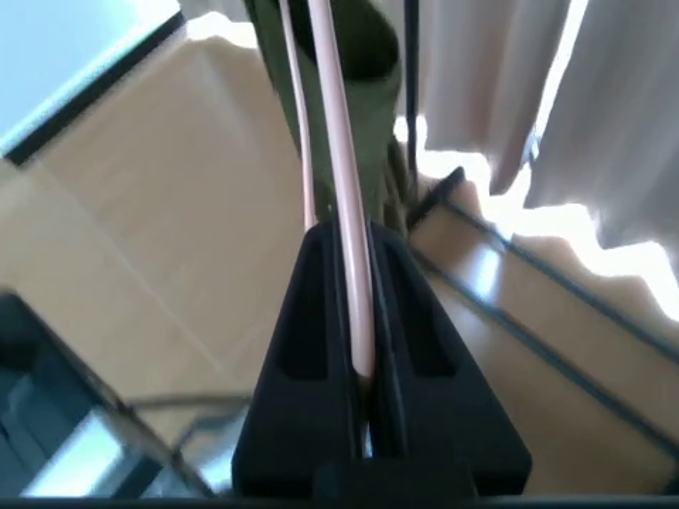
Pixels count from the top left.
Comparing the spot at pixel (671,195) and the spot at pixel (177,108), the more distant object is the spot at pixel (177,108).
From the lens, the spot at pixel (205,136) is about 4.6 ft away.
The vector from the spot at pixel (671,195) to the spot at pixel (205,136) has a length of 3.9 ft.
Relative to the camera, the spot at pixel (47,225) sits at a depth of 4.6 ft.
